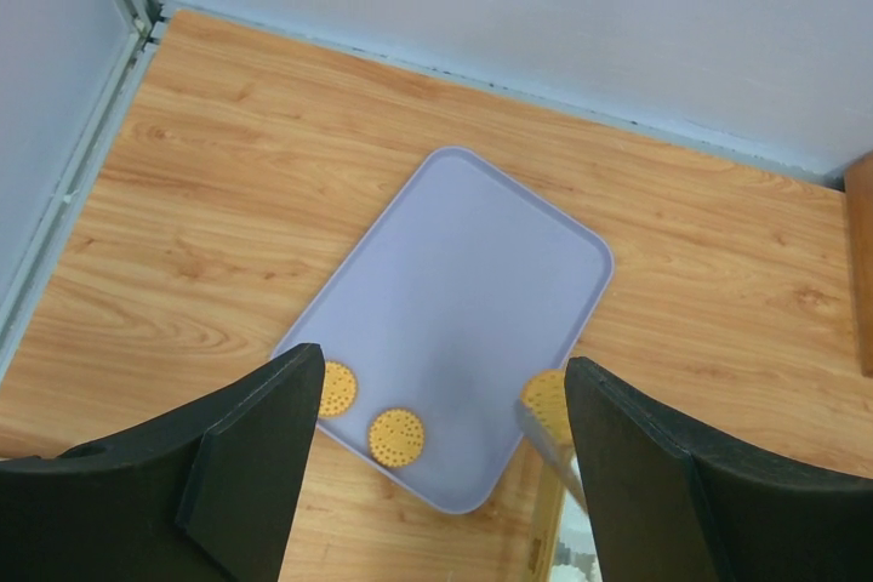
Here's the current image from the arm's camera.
estimated depth of the cookie near (398,429)	0.44 meters
forward distance from fingertips along the gripper's pointing direction to the lilac tray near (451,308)	0.23 meters
the cookie near (398,429) left-right offset from the jaws	left 0.04 meters
